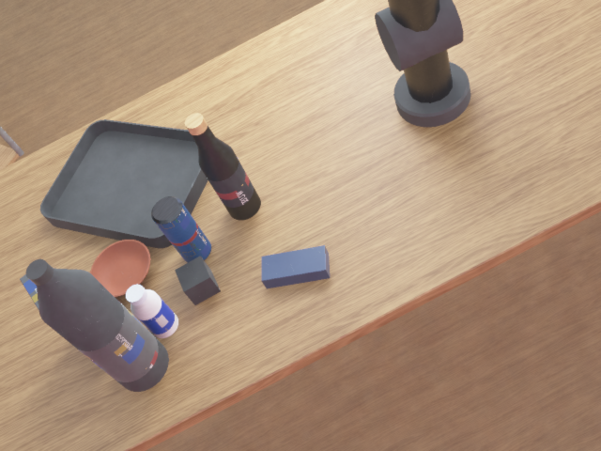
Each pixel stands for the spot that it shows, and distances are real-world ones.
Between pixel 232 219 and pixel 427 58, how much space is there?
1.395 ft

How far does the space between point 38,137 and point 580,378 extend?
1.895 metres

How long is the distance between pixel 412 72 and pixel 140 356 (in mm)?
624

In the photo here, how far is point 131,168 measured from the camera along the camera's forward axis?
4.840 ft

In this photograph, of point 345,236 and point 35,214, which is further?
point 35,214

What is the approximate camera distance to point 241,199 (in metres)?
1.290

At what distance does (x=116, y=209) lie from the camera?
1.427 meters

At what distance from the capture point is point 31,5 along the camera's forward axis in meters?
3.104

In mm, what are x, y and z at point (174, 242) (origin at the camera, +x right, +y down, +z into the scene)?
(-205, 28, 1254)

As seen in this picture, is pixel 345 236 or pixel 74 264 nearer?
pixel 345 236

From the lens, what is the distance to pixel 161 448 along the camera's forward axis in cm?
188.0

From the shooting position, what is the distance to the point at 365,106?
139.9 cm

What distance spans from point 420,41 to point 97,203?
26.36 inches

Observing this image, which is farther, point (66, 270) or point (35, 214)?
point (35, 214)

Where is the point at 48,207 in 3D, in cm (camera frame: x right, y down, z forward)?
(-47.7, -3.5, 146.1)

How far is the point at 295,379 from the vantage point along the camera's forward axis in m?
1.882

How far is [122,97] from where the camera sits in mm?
2637

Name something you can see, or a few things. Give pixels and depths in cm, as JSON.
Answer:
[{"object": "block", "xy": [197, 280], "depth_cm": 123.1}, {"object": "tray", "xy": [124, 180], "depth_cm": 146.3}]
